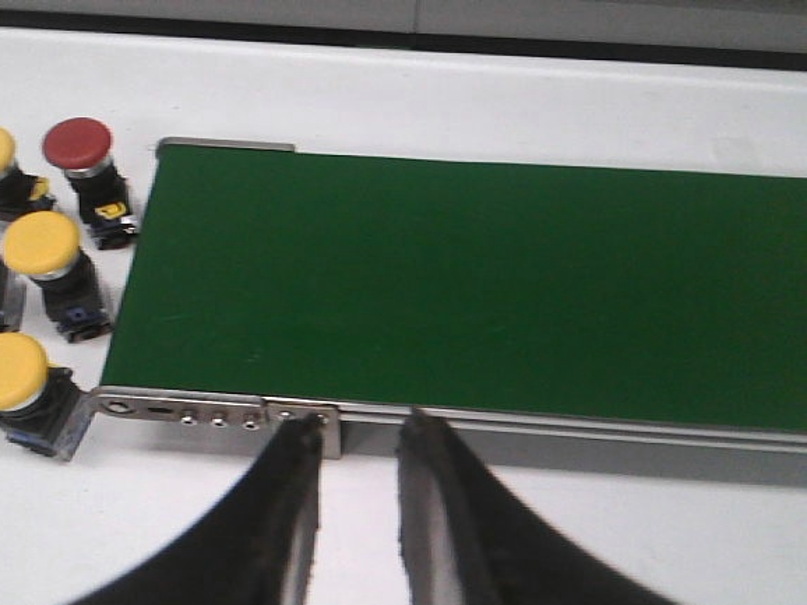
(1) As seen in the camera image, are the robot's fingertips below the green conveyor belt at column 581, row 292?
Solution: Yes.
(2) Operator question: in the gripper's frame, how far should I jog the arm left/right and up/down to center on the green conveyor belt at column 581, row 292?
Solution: You'd move 114 mm right and 43 mm down.
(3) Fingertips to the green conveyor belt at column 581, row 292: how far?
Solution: My estimate: 258 mm.
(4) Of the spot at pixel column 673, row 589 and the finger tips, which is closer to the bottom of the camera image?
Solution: The spot at pixel column 673, row 589 is closer to the bottom edge than the finger tips.
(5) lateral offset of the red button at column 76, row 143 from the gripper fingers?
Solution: Looks like 153 mm left.
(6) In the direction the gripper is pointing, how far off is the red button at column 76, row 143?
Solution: Looks like 294 mm.
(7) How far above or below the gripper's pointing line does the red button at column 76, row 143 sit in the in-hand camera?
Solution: Nudge it 23 mm up.
